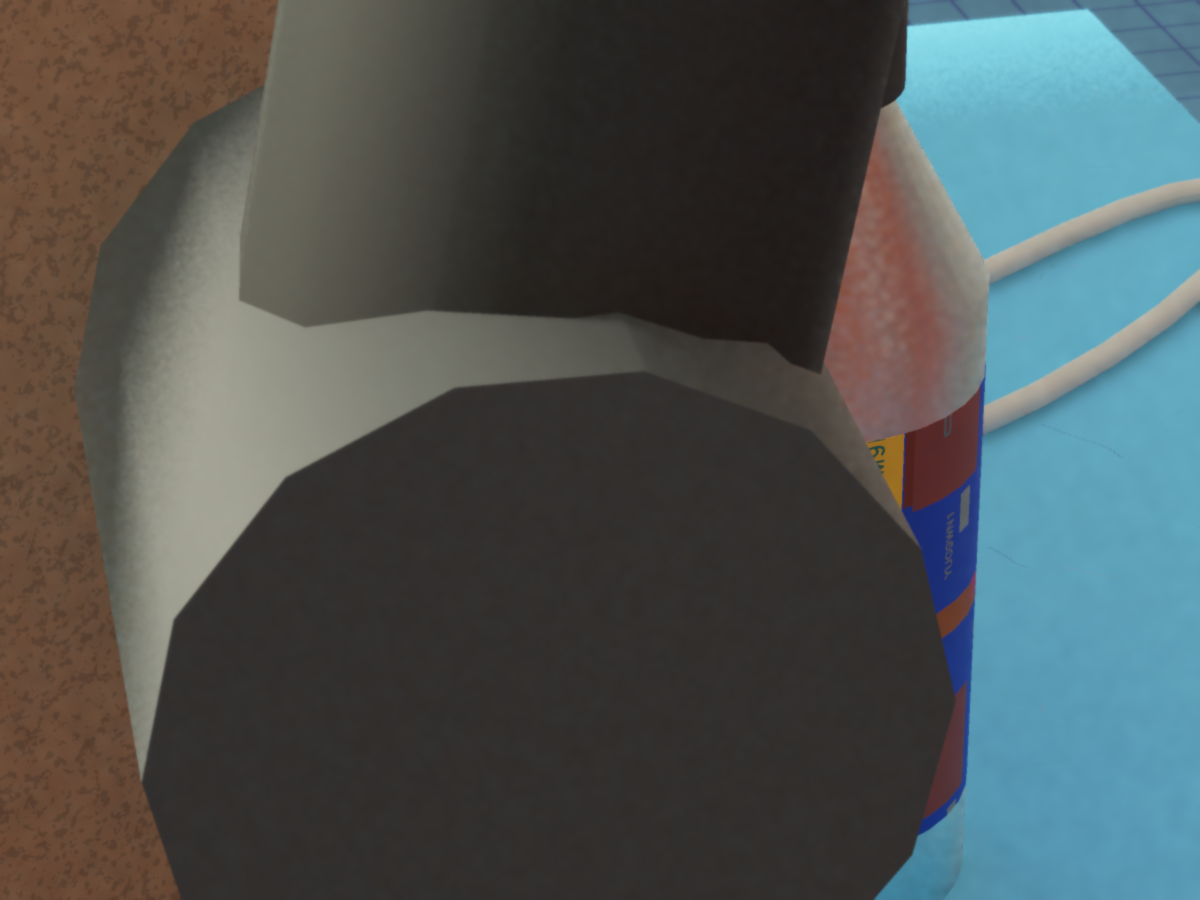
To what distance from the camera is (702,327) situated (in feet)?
1.251

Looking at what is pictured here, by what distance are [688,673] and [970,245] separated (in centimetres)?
25.3

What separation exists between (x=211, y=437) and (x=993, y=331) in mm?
467

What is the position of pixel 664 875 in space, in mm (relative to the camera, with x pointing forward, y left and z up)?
(391, -6, -38)

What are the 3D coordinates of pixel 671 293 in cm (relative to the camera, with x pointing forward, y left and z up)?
(37.9, -0.6, 1.3)

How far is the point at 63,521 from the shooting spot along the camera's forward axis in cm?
47.4

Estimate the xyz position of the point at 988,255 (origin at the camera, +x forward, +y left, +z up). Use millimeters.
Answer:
(870, -77, 38)

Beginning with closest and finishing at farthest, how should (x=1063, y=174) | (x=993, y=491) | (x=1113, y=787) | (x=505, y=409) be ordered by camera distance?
(x=505, y=409) < (x=1113, y=787) < (x=993, y=491) < (x=1063, y=174)

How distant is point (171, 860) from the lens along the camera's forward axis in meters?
0.381

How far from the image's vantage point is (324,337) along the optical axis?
384 millimetres

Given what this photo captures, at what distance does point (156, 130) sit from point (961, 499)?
199 mm

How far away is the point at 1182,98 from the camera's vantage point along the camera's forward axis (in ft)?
8.636

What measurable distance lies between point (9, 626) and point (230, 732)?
104 mm

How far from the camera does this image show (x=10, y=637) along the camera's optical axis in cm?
47.6

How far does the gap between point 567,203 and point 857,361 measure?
23.7 cm

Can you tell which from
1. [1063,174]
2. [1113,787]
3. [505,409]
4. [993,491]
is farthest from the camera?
[1063,174]

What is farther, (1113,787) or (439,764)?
(1113,787)

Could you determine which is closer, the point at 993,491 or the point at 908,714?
the point at 908,714

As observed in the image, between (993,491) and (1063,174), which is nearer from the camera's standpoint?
(993,491)

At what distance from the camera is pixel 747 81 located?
1.219 ft

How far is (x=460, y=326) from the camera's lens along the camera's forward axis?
376mm

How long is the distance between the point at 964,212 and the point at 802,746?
1.672ft

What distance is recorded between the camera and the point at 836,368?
1.990 ft
